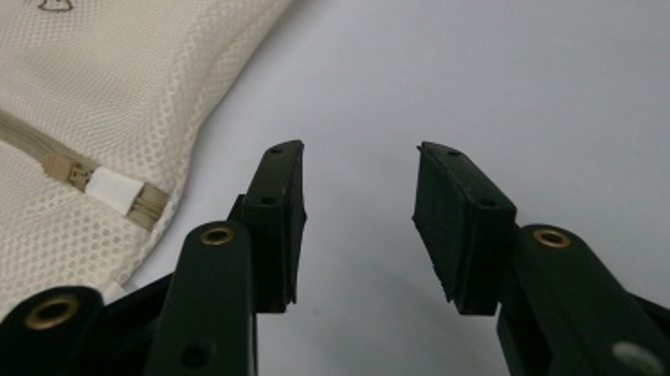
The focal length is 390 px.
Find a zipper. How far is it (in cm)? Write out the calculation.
Pixel: (74, 170)
Edge pixels: (42, 169), (58, 140)
Span in pixels = sqrt((58 - 42)**2 + (169 - 140)**2) = 33 px
Real span ~ 1.6 cm
Distance from the camera = focal length * real span / span in pixels = 390 * 1.6 / 33 = 18.9 cm
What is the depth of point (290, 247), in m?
0.078
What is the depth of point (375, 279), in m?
0.140
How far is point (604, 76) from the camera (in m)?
0.169
